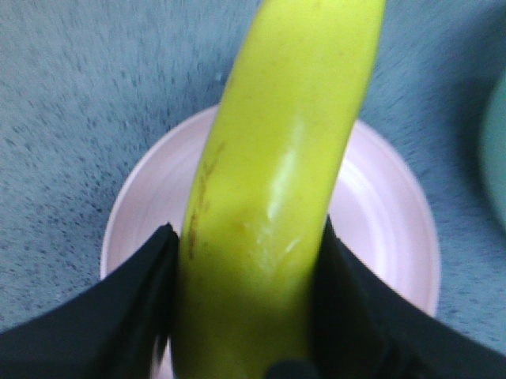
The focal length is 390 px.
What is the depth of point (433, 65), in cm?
28.6
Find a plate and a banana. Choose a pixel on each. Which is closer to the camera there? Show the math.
Plate: pixel (382, 217), depth ≈ 25.5 cm
Banana: pixel (292, 99), depth ≈ 10.0 cm
Depths: 10.0 < 25.5
Answer: banana
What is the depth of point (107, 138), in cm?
25.1
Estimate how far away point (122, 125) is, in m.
0.254
